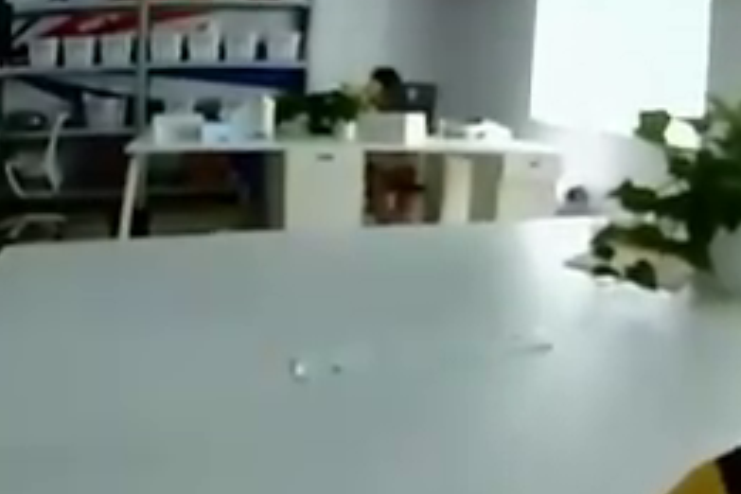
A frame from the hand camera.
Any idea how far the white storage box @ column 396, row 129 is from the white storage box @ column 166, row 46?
2979mm
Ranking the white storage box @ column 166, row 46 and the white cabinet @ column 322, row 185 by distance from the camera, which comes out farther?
the white storage box
